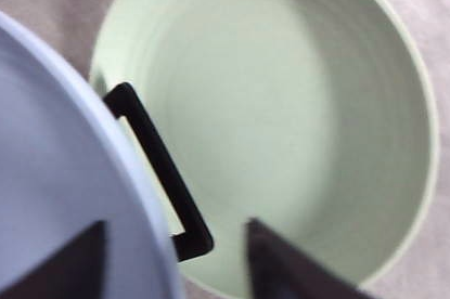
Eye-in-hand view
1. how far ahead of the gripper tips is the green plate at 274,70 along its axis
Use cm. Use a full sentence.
Only counting the approach direction, the green plate at 274,70 is forward of the fingertip plane by 16.0 cm.
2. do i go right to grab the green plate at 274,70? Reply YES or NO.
YES.
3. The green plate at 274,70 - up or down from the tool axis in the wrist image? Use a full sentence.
To be aimed dead at the green plate at 274,70, I should move in my camera view up.
